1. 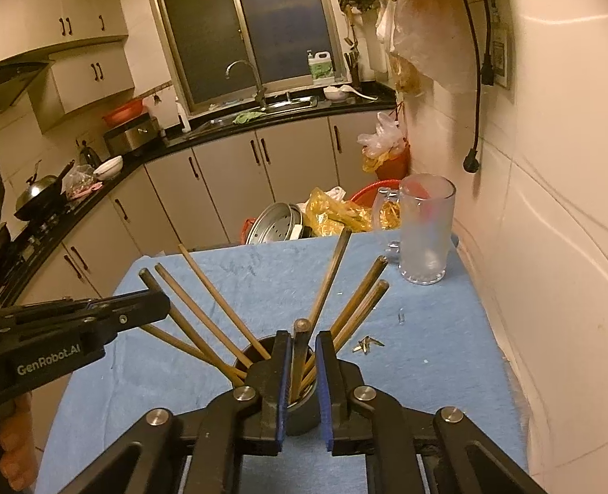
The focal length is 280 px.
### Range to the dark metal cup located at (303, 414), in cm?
23.0

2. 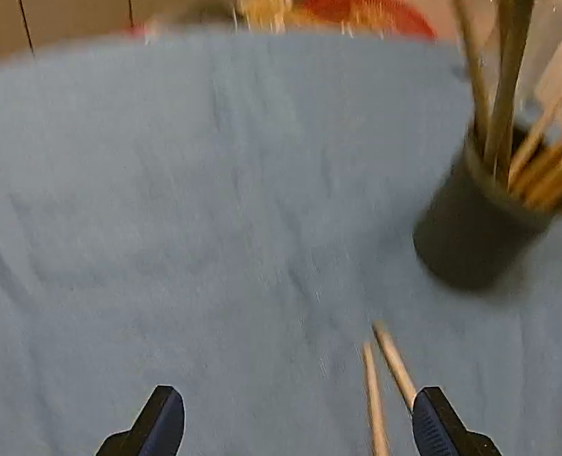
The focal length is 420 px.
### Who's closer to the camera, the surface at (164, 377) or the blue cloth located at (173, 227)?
surface at (164, 377)

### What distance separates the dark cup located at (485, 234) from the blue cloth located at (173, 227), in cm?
19.3

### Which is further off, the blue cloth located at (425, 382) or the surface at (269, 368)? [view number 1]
blue cloth located at (425, 382)

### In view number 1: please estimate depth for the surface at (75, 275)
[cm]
89.6

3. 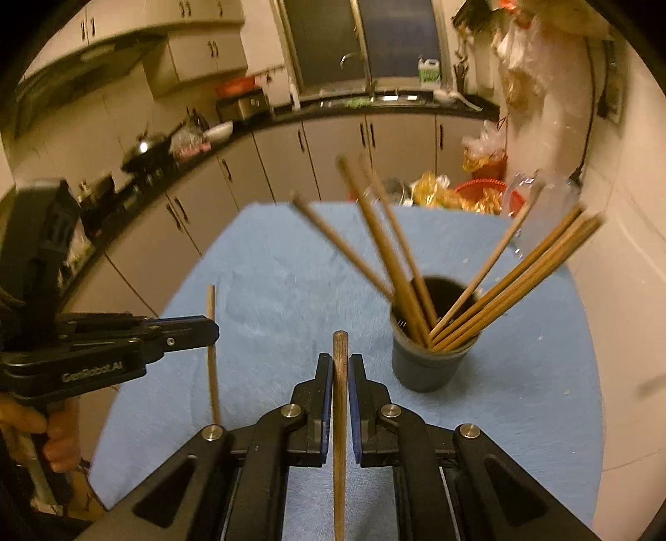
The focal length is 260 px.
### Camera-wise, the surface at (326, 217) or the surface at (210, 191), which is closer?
surface at (326, 217)

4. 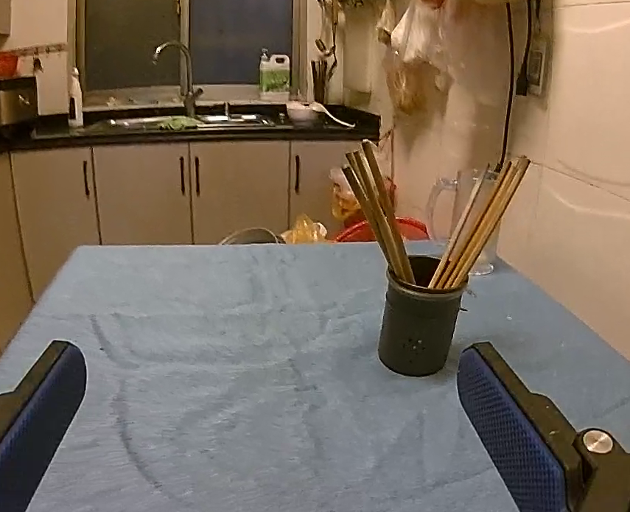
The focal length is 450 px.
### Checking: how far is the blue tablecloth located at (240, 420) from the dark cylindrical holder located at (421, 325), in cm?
18.2

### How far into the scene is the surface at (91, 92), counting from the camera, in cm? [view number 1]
115.2

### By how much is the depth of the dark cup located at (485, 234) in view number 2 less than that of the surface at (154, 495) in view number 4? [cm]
4.8

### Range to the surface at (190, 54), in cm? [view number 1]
152.9

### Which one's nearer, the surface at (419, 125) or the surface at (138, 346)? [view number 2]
surface at (138, 346)

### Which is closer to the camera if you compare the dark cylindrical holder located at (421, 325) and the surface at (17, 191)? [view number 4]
dark cylindrical holder located at (421, 325)

